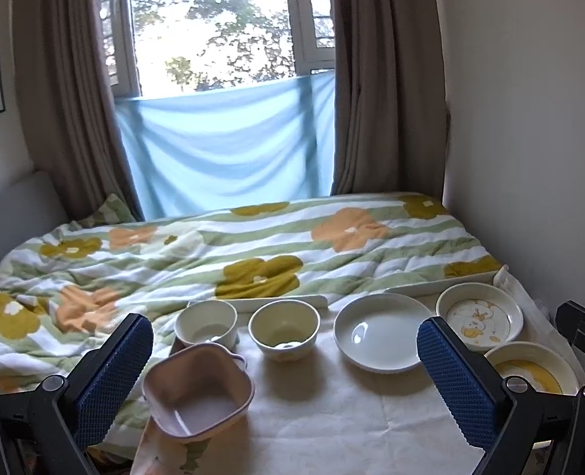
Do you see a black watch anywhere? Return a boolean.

false

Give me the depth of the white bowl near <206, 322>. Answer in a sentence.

The camera sees the white bowl near <206, 322> at a depth of 57.4 centimetres.

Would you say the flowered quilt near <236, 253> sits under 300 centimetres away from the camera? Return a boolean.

true

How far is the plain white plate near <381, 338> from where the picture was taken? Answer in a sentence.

From the look of it, the plain white plate near <381, 338> is 53.8 centimetres from the camera.

